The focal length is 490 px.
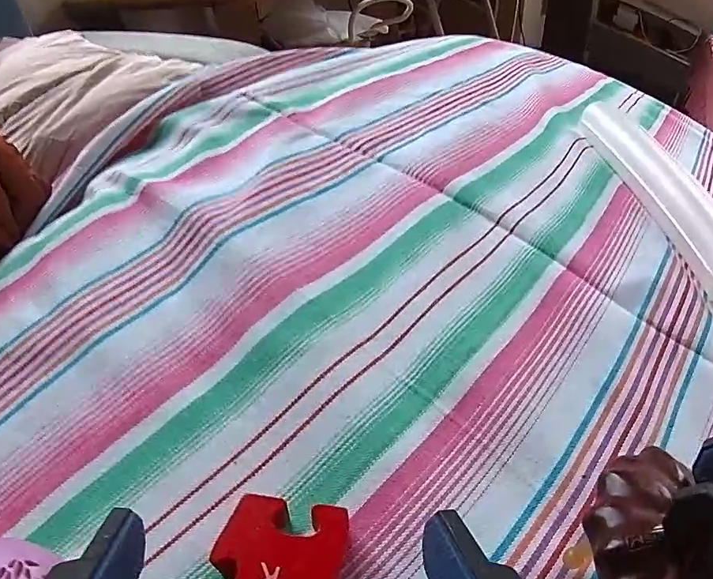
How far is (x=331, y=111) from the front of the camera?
29.3 cm

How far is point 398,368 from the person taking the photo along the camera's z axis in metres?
0.162

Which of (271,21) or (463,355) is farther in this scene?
(271,21)

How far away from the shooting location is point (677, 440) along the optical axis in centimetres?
14.5

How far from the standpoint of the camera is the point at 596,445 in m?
0.145

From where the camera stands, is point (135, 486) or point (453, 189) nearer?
point (135, 486)

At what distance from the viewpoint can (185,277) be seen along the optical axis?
0.187 metres

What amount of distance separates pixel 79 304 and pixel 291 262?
9.0 cm

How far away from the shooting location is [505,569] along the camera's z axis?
0.269 ft

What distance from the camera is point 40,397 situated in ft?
0.478

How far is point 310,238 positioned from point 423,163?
3.45 inches

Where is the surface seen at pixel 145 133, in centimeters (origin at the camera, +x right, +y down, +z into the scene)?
(-12.8, -10.4, 27.7)

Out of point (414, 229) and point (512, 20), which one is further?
point (512, 20)

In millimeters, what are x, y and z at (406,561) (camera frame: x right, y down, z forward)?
(16, 73, 118)

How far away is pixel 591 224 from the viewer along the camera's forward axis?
22.8cm

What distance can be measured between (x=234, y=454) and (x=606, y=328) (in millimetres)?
152

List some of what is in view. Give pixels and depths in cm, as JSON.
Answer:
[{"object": "translucent white tube", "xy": [673, 202], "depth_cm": 22.1}, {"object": "striped bedspread", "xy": [287, 277], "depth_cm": 18.6}]

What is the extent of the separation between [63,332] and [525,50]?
0.475 meters
